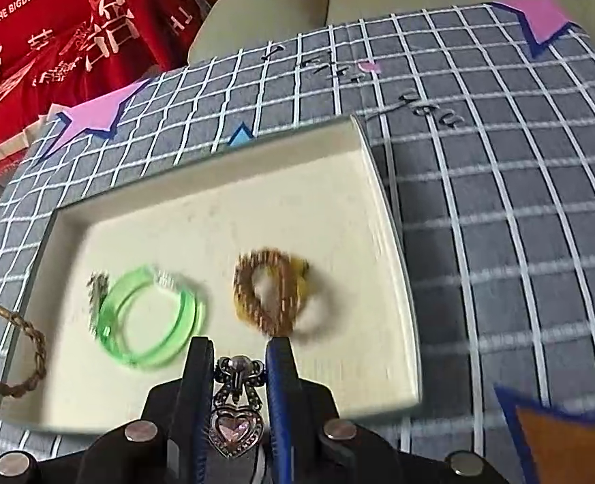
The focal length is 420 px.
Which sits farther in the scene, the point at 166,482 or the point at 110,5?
the point at 110,5

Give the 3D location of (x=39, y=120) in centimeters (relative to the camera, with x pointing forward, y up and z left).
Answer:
(97.9, 34.9, 71.0)

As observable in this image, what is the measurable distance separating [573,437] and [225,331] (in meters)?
0.22

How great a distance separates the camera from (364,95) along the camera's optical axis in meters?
0.36

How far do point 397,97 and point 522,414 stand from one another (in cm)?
27.0

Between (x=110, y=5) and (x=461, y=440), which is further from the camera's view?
(x=110, y=5)

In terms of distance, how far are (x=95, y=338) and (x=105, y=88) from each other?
0.81 metres

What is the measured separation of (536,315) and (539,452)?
0.254 ft

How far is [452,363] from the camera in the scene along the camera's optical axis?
0.21m

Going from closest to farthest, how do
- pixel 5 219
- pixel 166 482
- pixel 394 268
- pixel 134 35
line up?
pixel 166 482 < pixel 394 268 < pixel 5 219 < pixel 134 35

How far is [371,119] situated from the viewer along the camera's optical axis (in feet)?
1.11

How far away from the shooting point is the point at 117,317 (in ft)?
0.94

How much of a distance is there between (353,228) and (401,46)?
0.24 m

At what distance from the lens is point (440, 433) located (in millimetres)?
191

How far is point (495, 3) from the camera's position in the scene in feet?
1.32

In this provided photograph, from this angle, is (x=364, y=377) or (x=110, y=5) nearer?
(x=364, y=377)

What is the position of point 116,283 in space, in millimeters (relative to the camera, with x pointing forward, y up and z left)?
(287, -31, 133)

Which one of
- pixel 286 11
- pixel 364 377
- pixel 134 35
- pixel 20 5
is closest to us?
pixel 364 377

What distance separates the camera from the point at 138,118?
0.46 metres

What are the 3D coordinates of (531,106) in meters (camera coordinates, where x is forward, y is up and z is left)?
(0.301, 0.112, -0.202)

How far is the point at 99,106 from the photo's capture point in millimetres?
530

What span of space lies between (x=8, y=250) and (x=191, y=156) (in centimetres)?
24.6

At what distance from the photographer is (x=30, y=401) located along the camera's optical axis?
0.26m
